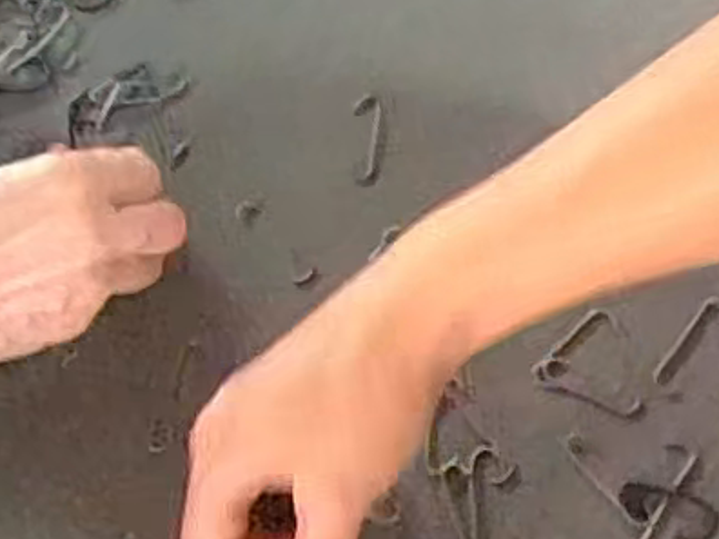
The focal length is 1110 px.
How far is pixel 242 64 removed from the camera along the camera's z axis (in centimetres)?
49.4

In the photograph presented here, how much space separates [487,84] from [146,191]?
0.175 meters

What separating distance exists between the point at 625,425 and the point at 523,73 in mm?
171

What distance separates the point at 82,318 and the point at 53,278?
20 millimetres

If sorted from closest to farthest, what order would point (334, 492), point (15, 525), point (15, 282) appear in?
point (334, 492), point (15, 282), point (15, 525)

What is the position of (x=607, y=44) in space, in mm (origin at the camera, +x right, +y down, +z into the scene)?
(115, -104, 504)

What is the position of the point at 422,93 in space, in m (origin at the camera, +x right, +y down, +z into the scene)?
(0.028, -0.078, 0.487)

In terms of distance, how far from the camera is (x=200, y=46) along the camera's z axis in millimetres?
497

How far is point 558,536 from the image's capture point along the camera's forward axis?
0.399 m

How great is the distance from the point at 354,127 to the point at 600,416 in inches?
6.29

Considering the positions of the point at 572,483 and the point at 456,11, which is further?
the point at 456,11

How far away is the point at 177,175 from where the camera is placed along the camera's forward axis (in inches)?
18.32

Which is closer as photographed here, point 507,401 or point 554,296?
point 554,296

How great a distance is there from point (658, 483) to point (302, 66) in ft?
0.766

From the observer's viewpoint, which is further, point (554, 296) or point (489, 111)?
point (489, 111)

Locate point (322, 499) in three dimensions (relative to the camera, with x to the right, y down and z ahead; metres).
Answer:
(-0.010, 0.066, 0.322)

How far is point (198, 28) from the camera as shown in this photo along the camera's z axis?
0.501 meters

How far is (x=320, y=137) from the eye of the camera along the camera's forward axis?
476 mm

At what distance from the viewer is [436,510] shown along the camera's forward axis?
0.404 metres

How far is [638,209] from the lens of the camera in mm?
289

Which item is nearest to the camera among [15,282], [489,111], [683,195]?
[683,195]

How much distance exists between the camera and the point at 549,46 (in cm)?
50.3

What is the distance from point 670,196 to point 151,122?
10.18 inches
